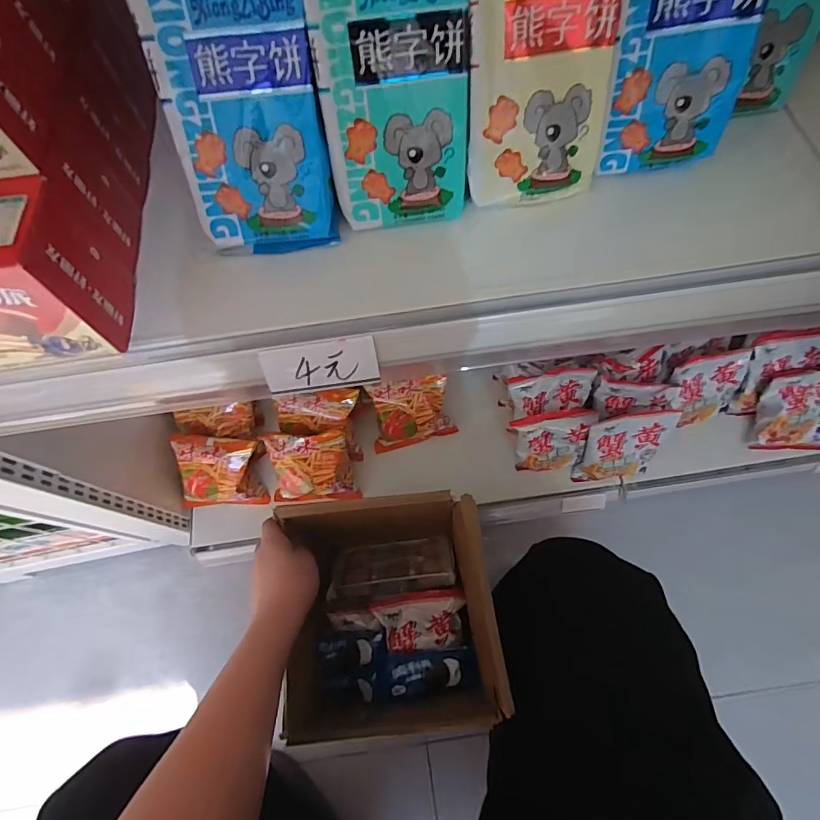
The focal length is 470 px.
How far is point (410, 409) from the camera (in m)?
0.732
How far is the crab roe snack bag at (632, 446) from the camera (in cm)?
70.1
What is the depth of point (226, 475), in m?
0.715
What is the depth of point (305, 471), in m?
0.706
